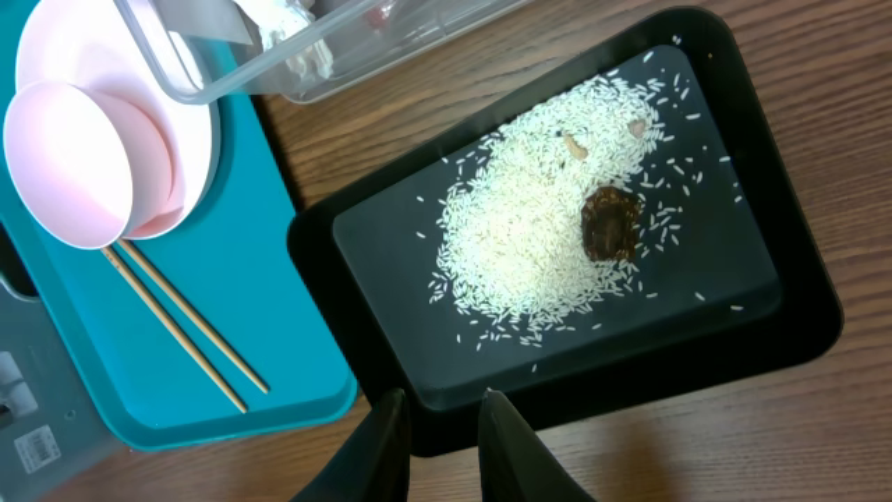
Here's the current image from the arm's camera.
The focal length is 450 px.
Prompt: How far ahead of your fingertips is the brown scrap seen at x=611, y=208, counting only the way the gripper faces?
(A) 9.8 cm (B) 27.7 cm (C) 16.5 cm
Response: (C)

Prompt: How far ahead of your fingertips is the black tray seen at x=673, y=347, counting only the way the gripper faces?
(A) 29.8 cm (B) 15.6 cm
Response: (B)

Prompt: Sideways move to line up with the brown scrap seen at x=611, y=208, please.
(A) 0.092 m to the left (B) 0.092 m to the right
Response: (B)

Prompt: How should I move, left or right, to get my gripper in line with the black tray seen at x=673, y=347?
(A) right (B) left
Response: (A)

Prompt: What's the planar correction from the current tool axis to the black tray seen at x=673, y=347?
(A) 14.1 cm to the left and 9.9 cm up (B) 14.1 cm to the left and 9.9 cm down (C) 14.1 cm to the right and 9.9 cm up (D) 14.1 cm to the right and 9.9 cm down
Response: (D)

